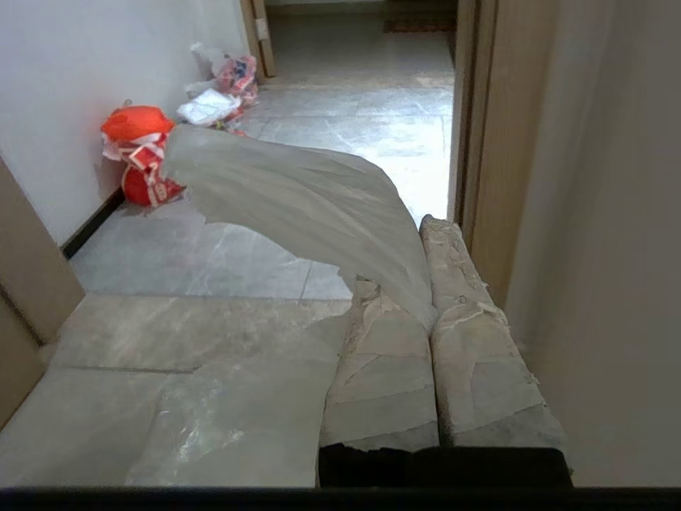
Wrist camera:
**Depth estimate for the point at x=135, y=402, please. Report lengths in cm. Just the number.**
102.9

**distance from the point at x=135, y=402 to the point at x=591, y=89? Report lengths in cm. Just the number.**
103.9

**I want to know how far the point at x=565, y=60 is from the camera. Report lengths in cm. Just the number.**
54.9

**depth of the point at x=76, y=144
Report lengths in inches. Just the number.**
59.3

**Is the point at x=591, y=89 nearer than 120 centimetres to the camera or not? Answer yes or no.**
yes

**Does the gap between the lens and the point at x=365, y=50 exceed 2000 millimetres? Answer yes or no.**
yes

